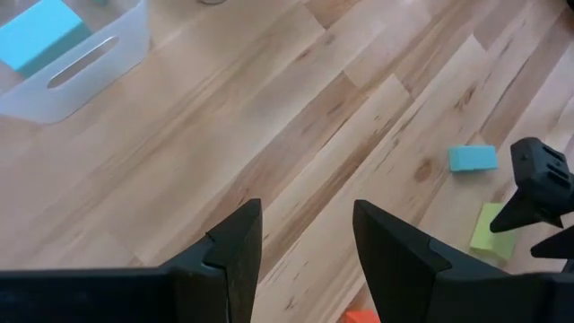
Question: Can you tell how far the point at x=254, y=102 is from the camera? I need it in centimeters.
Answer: Estimated at 29.0 centimetres.

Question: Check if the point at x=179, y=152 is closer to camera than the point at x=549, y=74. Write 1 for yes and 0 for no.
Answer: 1

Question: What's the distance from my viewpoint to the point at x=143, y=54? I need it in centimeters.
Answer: 25.6 centimetres from the camera.

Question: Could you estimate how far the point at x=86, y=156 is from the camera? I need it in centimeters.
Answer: 24.2 centimetres, roughly.

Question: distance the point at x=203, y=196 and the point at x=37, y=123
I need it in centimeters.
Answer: ~14.5 centimetres

